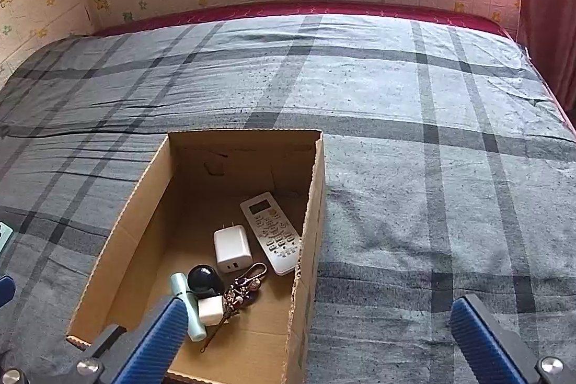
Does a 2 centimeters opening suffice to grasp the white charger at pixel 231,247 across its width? Nope
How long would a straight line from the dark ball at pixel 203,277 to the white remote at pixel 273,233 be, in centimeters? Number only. 10
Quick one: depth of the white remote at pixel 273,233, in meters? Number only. 0.39
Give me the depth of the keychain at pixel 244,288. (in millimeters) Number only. 357
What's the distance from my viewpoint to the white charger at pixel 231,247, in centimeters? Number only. 38
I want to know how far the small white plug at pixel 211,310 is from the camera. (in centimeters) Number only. 32
